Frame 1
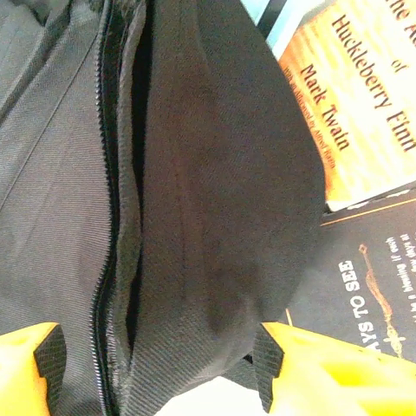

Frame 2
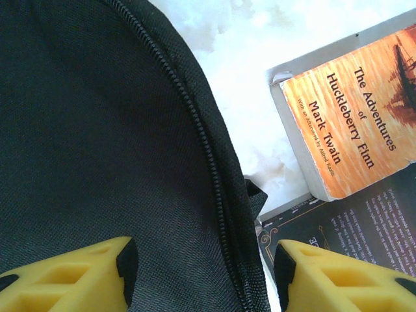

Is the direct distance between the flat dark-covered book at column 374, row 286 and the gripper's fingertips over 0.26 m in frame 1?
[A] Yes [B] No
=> B
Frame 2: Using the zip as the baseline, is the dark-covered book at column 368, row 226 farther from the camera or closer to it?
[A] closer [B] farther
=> B
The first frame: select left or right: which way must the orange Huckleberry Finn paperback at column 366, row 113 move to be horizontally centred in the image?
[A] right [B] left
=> B
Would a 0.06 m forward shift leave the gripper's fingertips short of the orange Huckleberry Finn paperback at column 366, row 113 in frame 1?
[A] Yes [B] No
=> A
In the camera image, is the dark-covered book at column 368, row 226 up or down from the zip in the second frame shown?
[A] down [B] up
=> A
